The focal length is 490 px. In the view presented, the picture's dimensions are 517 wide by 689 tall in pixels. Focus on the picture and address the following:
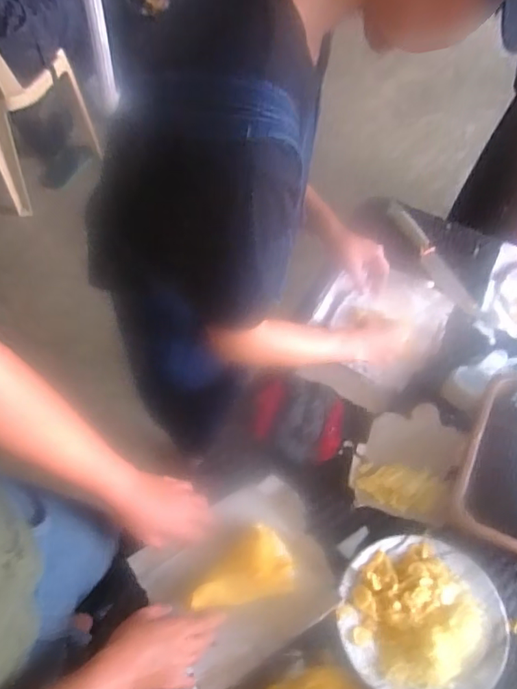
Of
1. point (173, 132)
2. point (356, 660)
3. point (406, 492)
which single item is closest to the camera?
point (173, 132)

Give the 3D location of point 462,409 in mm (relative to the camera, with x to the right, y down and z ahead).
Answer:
(326, 129, 837)

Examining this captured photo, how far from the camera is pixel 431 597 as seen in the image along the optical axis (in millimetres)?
691

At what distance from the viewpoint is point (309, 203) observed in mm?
860

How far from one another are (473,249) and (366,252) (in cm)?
39.1

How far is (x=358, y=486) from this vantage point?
2.562ft

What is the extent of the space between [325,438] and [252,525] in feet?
0.669

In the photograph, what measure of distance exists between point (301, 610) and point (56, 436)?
1.425 feet

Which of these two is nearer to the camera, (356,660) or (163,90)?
(163,90)

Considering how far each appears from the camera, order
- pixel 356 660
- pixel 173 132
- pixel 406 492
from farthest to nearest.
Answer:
pixel 406 492
pixel 356 660
pixel 173 132

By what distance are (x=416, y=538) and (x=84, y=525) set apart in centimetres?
48.8

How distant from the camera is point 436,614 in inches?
26.71

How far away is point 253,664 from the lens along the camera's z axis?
0.604 m

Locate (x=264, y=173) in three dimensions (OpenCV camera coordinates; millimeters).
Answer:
(0, -154, 537)

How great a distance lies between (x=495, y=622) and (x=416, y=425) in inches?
12.52

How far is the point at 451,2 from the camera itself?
546mm

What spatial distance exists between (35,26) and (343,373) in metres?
2.133

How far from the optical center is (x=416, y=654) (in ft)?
2.092

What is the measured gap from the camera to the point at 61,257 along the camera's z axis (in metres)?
2.197

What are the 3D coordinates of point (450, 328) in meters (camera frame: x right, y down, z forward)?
(0.357, -0.001, 1.007)

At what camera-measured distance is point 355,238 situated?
0.887 m
